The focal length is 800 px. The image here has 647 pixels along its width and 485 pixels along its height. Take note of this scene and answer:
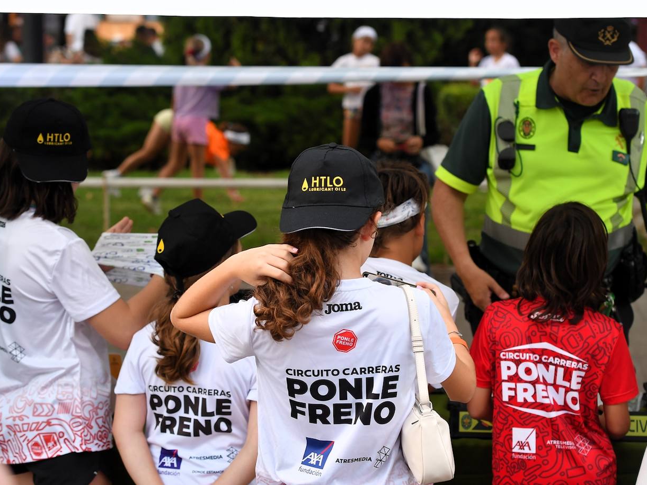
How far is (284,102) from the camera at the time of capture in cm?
1267

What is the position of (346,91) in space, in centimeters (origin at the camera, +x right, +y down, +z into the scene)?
(26, -166, 875)

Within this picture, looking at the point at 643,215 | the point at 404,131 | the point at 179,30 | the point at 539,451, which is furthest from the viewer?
the point at 179,30

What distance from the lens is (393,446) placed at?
207 cm

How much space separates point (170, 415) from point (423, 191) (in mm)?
1193

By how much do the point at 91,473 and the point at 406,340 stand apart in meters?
1.36

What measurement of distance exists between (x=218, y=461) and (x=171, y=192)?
7.75 m

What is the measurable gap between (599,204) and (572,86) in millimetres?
480

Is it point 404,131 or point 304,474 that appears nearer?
point 304,474

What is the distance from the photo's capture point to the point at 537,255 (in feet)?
8.93

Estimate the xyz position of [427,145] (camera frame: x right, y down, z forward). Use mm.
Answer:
(901, -835, 6879)

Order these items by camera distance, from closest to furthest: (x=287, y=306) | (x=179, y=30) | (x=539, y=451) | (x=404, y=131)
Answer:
(x=287, y=306) → (x=539, y=451) → (x=404, y=131) → (x=179, y=30)

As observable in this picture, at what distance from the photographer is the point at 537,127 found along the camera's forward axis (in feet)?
10.5

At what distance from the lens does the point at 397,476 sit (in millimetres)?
2092

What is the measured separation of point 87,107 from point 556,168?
35.1ft

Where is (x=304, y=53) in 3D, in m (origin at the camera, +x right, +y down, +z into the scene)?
(-0.31, -3.04, 12.79)

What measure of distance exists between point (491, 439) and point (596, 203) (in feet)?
3.35

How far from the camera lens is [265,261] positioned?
1932mm

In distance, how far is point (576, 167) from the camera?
3.18 meters

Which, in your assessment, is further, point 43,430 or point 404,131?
point 404,131

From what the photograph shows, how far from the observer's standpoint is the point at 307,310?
6.16ft

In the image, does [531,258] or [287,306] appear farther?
[531,258]

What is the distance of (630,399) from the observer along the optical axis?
265 centimetres
